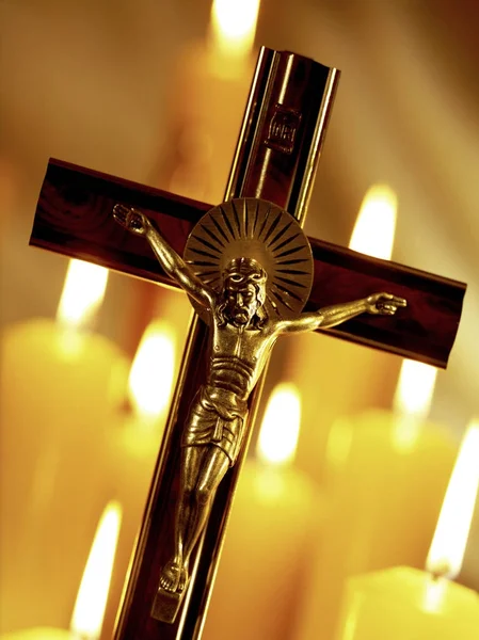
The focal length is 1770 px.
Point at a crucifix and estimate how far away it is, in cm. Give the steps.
Position in the image: (236, 317)
Edge pixels: (163, 637), (291, 57)
Size in the image = sqrt((291 - 163)^2 + (637 - 57)^2) = 594 px
True size: about 19.4 cm
Distance = focal length * true size / size in the image = 1770 * 19.4 / 594 = 57.8 cm
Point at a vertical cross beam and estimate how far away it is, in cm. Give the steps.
Position in the image: (273, 180)
Edge pixels: (149, 637), (299, 57)
Size in the image = sqrt((299 - 149)^2 + (637 - 57)^2) = 599 px
True size: about 19.9 cm
Distance = focal length * true size / size in the image = 1770 * 19.9 / 599 = 58.8 cm
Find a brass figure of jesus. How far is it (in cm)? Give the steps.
Position in the image: (235, 336)
Edge pixels: (180, 592), (264, 202)
Size in the image = sqrt((264 - 180)^2 + (592 - 202)^2) = 399 px
True size: about 12.8 cm
Distance = focal length * true size / size in the image = 1770 * 12.8 / 399 = 56.8 cm
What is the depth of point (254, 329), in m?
0.566
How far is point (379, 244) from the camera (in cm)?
65.9
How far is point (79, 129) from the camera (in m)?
0.651
